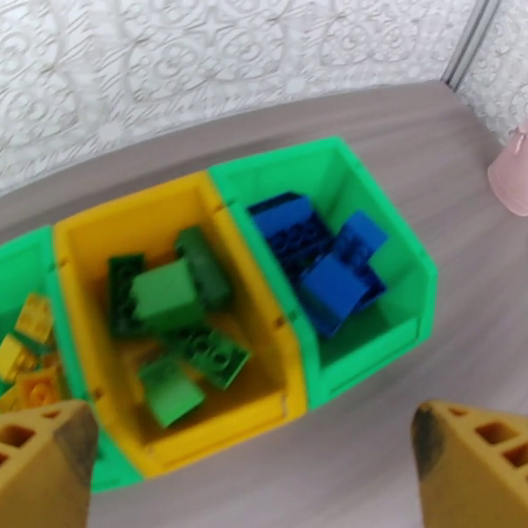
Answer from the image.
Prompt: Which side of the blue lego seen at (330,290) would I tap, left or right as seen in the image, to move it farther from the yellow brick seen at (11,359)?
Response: left

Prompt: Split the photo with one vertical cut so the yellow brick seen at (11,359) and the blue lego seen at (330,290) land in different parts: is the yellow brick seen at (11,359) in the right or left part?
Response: left

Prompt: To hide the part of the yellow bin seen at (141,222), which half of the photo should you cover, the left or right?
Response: left

